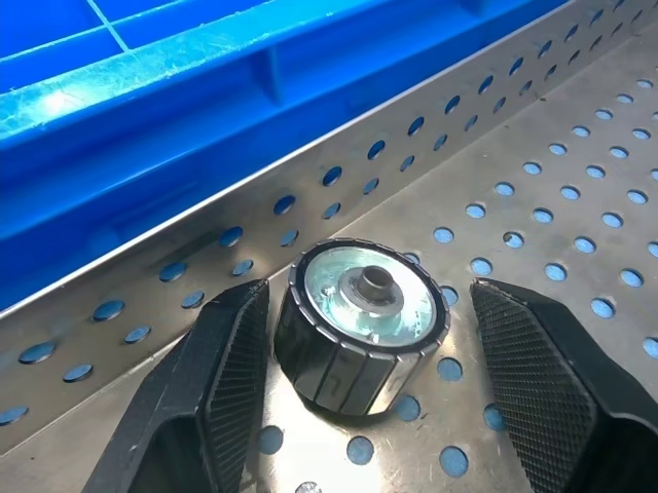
Say which is nearer to the lens: pixel (476,409) or pixel (354,209). -> pixel (476,409)
distance camera pixel (79,394)
(in inches) -> 3.8
How far does pixel (476,409) sit from pixel (548,281) in inches? -> 1.9
Let me know the depth of pixel (548,281). (in inches) -> 4.8
